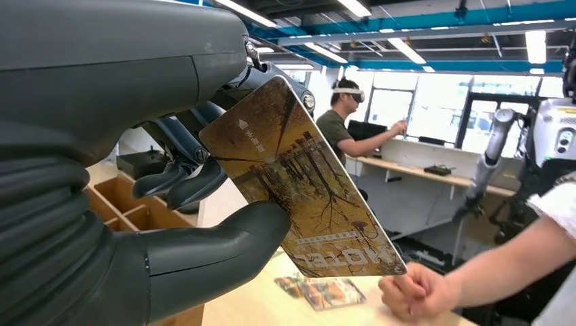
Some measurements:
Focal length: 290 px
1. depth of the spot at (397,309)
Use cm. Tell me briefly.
About 36.5 centimetres.
